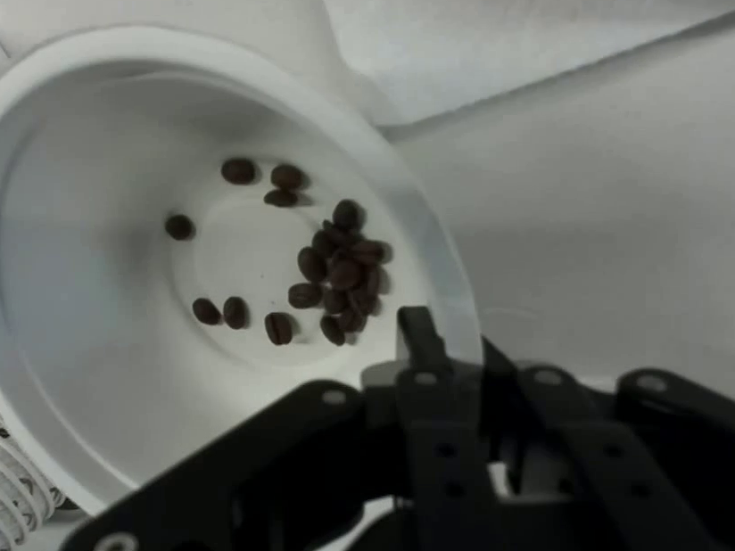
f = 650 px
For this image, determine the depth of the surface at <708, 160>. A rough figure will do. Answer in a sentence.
Along the camera's viewing axis, the surface at <708, 160> is 18 cm out.
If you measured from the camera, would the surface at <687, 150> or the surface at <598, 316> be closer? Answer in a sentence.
The nearer to the camera, of the surface at <687, 150> and the surface at <598, 316>, is the surface at <687, 150>.
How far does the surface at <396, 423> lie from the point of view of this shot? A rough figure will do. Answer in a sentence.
Judging by eye, the surface at <396, 423> is 12 cm from the camera.
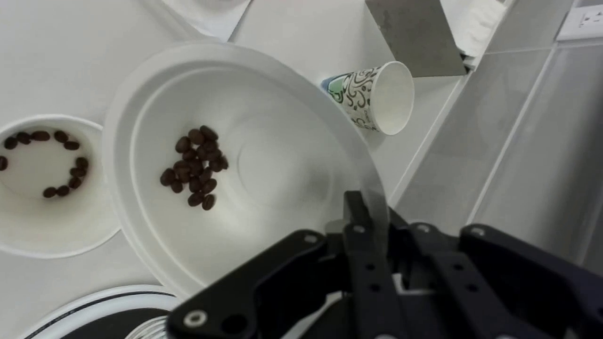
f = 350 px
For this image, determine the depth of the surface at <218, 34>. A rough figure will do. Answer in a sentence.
Along the camera's viewing axis, the surface at <218, 34> is 36 cm out.
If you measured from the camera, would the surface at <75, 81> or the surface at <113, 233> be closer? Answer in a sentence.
The nearer to the camera, of the surface at <75, 81> and the surface at <113, 233>, is the surface at <113, 233>.
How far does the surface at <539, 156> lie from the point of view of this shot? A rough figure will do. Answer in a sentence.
Judging by eye, the surface at <539, 156> is 43 cm from the camera.
